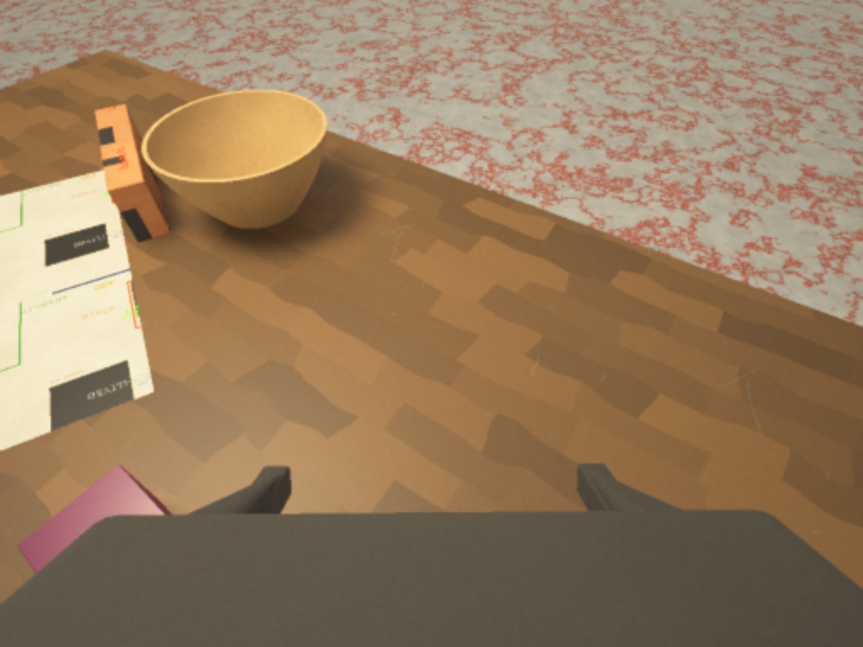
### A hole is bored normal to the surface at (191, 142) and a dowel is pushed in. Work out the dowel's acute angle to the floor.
24 degrees.

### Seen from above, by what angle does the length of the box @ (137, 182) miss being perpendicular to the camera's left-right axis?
26 degrees.

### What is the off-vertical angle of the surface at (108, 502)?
90 degrees.

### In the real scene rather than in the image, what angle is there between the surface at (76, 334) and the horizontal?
0 degrees.

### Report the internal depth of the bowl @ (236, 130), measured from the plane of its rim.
2.7 inches.

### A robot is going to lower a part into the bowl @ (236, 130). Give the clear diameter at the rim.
5.4 inches.

